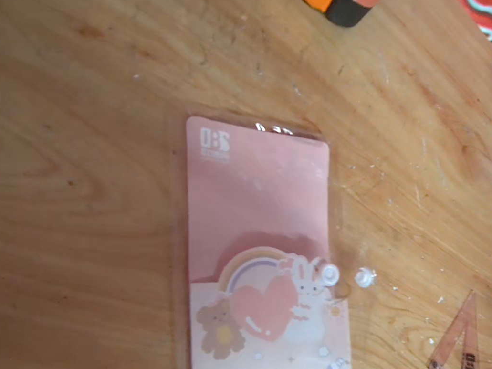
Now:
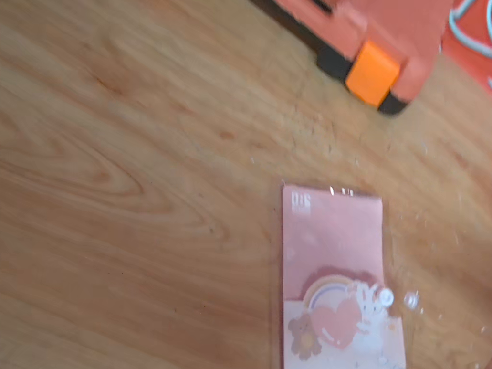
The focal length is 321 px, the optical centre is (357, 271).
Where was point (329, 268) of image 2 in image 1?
[256, 235]
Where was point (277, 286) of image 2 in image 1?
[181, 263]
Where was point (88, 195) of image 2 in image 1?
out of view
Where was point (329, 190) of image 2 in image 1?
[255, 128]
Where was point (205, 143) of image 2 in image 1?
[53, 42]
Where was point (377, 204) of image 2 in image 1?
[322, 148]
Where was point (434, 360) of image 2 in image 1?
[384, 340]
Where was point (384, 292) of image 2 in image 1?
[328, 268]
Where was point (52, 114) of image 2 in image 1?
out of view
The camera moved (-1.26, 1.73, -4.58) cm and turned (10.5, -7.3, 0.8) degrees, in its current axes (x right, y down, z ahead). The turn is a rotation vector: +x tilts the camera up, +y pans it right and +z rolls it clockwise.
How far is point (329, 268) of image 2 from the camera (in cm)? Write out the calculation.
Same point in image 1: (256, 235)
Lens distortion: small
Without the rotation = (256, 235) rotated by (-10.5, 7.3, -0.8) degrees = (300, 295)
Disparity in x = 300 − 329 = -29 px
Pixels from centre = 300 − 357 = -57 px
Depth = (focal length × move right − pixels from centre × move ahead) / disparity = (321 × (-1.26) − (-57) × (-4.58)) / (-29) = (-404.46 − 261.06) / (-29) = -665.52 / (-29) = 22.9 cm
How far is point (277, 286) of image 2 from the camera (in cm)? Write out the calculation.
Same point in image 1: (181, 263)
Lens distortion: small
Without the rotation = (181, 263) rotated by (-10.5, 7.3, -0.8) degrees = (230, 323)
Disparity in x = 230 − 277 = -47 px
Pixels from centre = 230 − 357 = -127 px
Depth = (focal length × move right − pixels from centre × move ahead) / disparity = (321 × (-1.26) − (-127) × (-4.58)) / (-47) = (-404.46 − 581.66) / (-47) = -986.12 / (-47) = 21.0 cm
